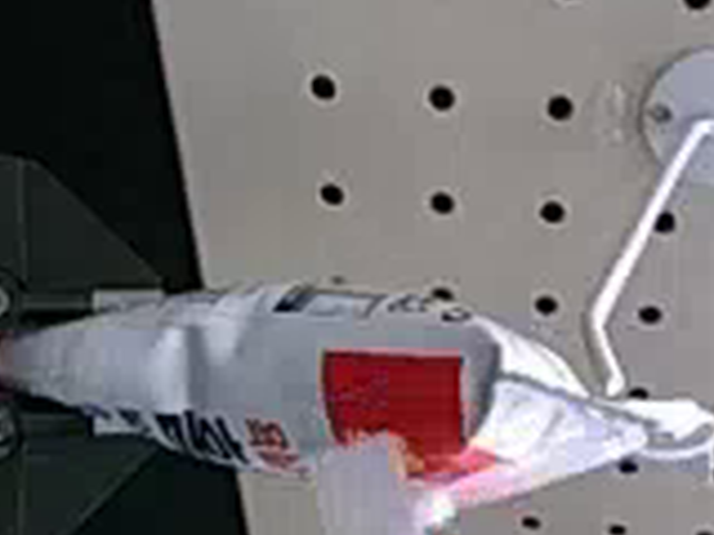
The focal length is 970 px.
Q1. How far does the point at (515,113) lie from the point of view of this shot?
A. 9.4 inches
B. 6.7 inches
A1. A

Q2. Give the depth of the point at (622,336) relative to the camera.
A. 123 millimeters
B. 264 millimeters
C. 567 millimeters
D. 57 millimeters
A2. B

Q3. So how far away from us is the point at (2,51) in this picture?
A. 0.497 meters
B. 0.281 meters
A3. B

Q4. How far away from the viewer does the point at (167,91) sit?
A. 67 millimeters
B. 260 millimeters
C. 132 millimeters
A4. B

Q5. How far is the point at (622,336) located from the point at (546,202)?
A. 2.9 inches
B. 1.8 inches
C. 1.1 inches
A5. B

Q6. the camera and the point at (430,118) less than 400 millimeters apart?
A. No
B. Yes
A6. B

